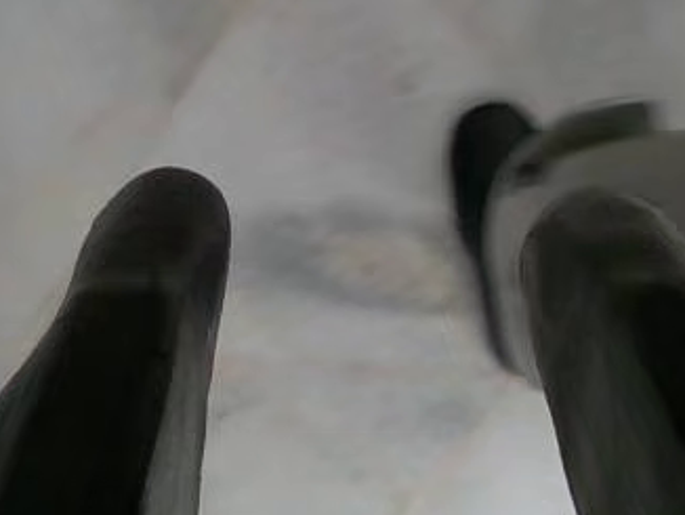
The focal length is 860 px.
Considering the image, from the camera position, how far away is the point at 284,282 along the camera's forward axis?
64.5 centimetres

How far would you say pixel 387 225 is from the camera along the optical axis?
0.630 meters

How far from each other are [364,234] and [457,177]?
0.259ft

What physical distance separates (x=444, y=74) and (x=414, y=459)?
0.288m

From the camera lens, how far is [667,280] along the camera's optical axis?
79mm

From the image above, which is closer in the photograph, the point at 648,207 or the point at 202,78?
the point at 648,207

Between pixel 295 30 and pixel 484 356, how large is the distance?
276 mm

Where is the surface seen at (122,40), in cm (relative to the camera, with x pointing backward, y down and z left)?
(-62.7, -16.2, 16.5)

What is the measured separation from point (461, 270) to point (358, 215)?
0.085m

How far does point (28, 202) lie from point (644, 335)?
0.647m

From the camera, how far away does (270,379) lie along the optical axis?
2.166ft

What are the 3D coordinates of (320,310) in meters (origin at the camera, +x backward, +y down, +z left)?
(-0.646, 0.039, 0.018)

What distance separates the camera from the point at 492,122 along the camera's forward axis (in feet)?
1.999

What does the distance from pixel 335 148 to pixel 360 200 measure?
0.140 feet

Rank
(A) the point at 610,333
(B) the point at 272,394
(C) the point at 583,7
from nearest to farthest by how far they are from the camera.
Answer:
(A) the point at 610,333 → (C) the point at 583,7 → (B) the point at 272,394

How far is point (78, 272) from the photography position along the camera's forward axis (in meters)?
0.084

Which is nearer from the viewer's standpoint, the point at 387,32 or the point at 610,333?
the point at 610,333

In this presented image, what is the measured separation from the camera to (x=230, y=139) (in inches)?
24.88

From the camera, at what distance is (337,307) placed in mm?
645

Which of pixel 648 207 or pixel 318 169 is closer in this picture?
pixel 648 207

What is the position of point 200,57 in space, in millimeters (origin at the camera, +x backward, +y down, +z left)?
(-624, -148, 106)

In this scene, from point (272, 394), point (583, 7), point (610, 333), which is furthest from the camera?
point (272, 394)

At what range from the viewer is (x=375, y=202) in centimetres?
62.8
